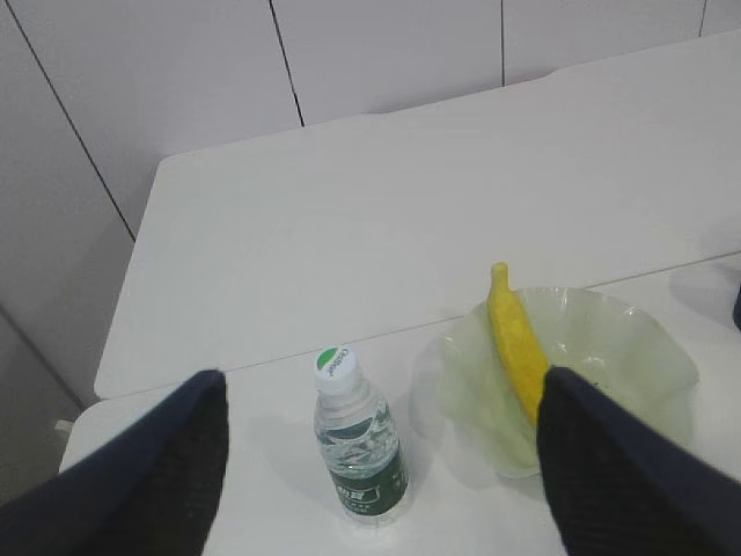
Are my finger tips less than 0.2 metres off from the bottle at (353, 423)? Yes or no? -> no
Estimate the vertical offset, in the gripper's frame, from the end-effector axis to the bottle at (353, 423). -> down 0.177 metres
